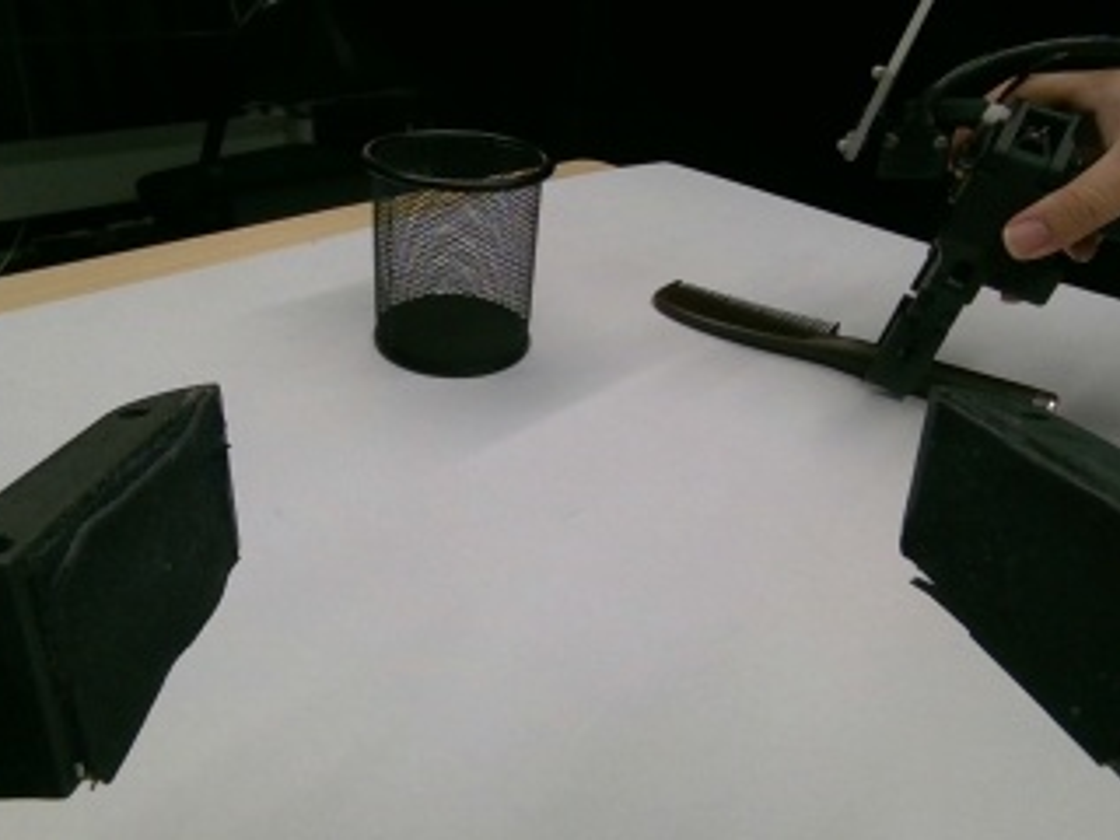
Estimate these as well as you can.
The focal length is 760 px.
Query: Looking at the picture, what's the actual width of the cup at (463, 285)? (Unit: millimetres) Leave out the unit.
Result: 74
